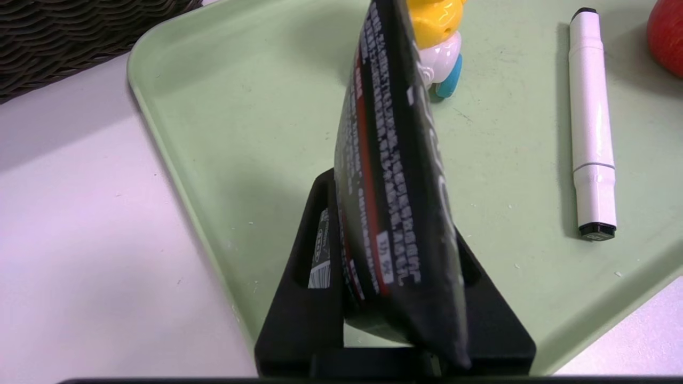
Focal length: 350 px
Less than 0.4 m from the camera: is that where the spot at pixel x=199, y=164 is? yes
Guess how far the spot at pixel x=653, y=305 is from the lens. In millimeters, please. approximately 164 mm
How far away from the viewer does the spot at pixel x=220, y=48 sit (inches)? approximately 8.6 in
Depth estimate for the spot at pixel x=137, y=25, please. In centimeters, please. approximately 20.5 cm
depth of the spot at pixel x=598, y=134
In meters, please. approximately 0.179 m
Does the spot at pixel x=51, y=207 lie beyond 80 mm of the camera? yes
